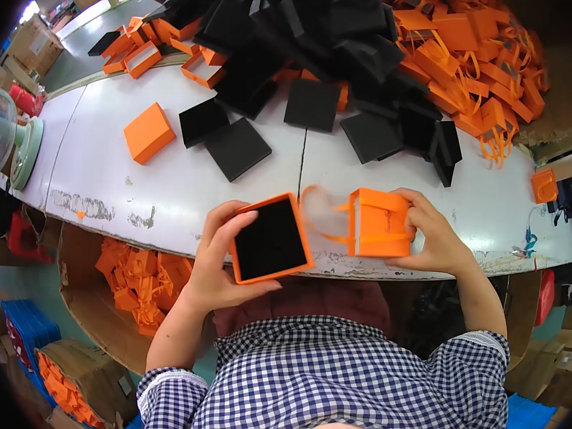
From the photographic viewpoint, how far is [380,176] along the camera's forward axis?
13.93 inches

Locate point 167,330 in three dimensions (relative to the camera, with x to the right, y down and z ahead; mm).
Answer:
(-177, 170, 257)

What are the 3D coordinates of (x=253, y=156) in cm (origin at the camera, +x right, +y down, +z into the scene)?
(-5.1, -9.0, 33.4)

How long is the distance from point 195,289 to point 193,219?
124 mm

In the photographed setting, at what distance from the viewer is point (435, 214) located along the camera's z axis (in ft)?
0.86

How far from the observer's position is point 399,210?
0.943 ft

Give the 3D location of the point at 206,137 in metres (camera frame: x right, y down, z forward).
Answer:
(-0.135, -0.127, 0.334)

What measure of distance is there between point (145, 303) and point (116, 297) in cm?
24.1

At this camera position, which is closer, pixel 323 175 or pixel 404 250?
pixel 404 250

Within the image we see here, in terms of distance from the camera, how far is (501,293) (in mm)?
546

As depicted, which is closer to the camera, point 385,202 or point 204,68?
point 385,202

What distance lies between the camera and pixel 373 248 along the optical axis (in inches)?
10.97

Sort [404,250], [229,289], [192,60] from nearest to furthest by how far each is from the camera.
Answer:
[229,289] → [404,250] → [192,60]

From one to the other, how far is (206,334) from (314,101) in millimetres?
687

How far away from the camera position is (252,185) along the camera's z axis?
1.140ft

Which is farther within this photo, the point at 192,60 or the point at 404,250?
the point at 192,60

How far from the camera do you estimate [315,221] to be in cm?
33.2

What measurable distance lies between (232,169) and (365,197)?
0.20 m

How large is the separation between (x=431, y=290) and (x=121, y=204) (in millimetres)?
817

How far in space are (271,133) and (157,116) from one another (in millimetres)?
217

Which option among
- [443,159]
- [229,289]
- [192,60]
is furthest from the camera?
[192,60]

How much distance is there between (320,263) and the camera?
0.33m

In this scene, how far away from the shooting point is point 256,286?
24.4 centimetres
